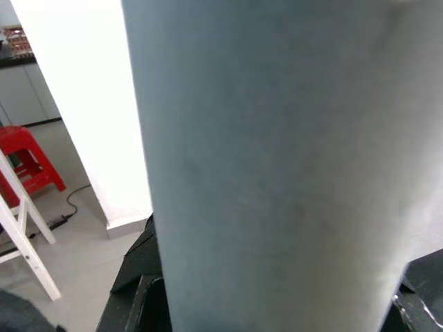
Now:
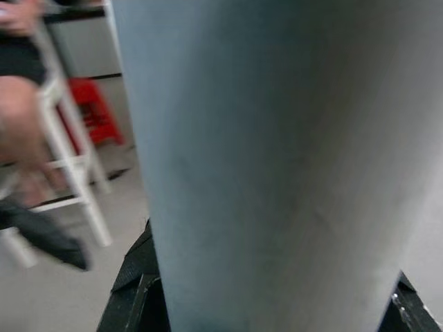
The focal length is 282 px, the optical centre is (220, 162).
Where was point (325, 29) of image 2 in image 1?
out of view
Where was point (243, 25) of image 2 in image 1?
out of view
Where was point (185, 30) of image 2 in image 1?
out of view
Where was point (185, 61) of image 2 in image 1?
out of view
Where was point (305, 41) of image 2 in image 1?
out of view
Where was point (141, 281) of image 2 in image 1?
on the gripper
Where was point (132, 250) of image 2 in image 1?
on the gripper
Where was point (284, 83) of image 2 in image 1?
out of view
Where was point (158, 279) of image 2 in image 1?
on the gripper
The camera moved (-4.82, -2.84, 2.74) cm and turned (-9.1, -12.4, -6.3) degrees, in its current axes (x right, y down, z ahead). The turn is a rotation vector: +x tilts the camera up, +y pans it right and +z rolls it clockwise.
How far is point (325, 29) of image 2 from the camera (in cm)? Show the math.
Match in image 1: out of view, so can't triangulate
Depth by eye ≈ 3.7 cm
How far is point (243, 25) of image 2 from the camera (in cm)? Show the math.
Match in image 1: out of view, so can't triangulate
Depth by eye ≈ 3.8 cm
